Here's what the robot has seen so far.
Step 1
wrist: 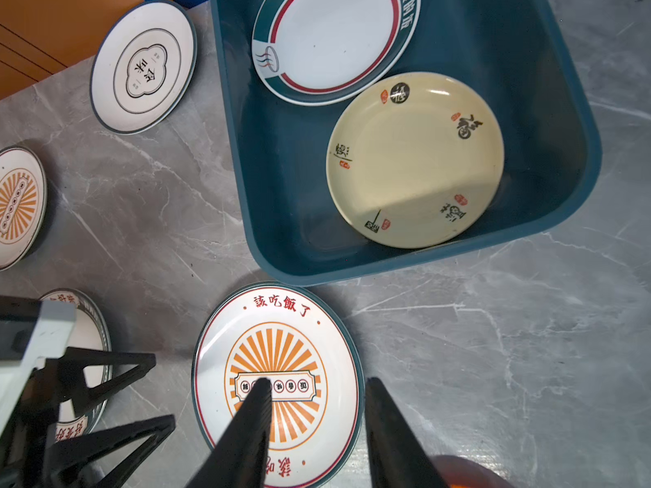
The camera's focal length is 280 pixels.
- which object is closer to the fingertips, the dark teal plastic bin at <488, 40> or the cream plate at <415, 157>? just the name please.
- The cream plate.
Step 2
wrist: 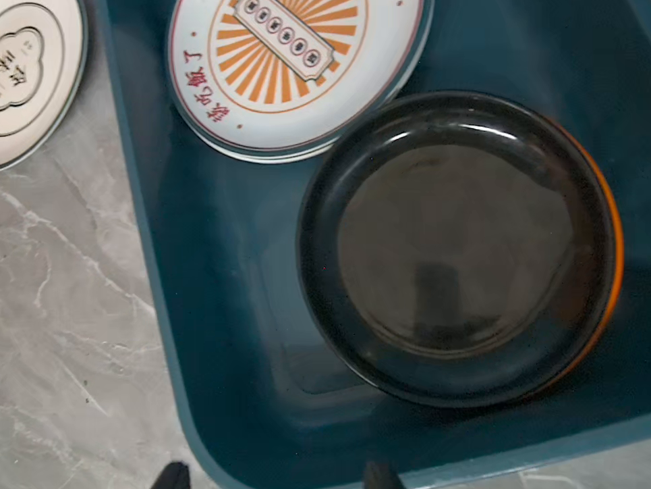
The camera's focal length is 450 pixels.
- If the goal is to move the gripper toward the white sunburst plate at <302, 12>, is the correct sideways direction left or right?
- Right.
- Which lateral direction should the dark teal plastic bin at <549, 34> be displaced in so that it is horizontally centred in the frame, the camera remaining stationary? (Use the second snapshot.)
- Left.
